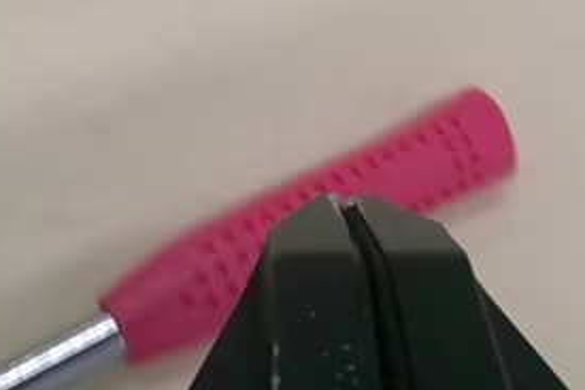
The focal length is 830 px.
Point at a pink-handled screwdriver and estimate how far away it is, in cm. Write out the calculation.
Position in the image: (175, 301)
Opposite edges: (136, 270), (179, 348)
Apparent size = sqrt((179 - 136)^2 + (348 - 270)^2) = 89 px
Physical size ≈ 1.7 cm
Depth = focal length * physical size / apparent size = 830 * 1.7 / 89 = 15.9 cm
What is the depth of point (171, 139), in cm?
17.5
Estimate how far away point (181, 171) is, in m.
0.173
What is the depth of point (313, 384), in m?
0.063
